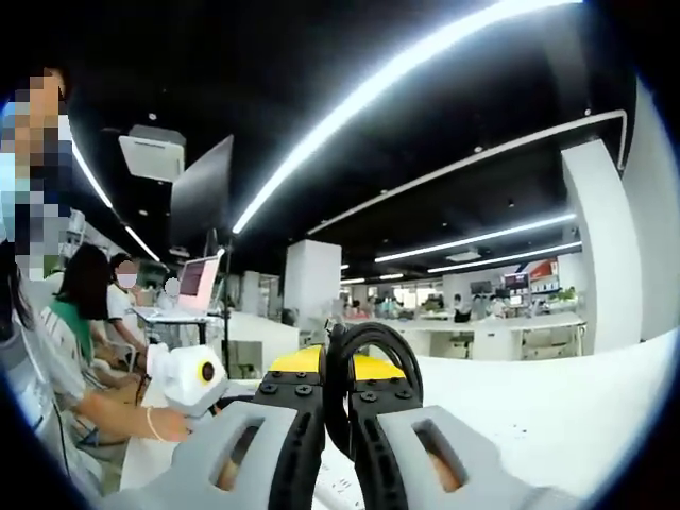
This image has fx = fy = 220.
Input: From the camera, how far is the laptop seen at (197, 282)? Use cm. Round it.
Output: 82 cm
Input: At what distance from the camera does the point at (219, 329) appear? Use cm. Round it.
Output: 169 cm
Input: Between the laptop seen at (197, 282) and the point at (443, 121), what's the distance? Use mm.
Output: 2708 mm
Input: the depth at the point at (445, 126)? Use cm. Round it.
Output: 209 cm
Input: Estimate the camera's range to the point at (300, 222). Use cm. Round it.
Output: 470 cm
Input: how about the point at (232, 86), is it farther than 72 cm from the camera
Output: yes
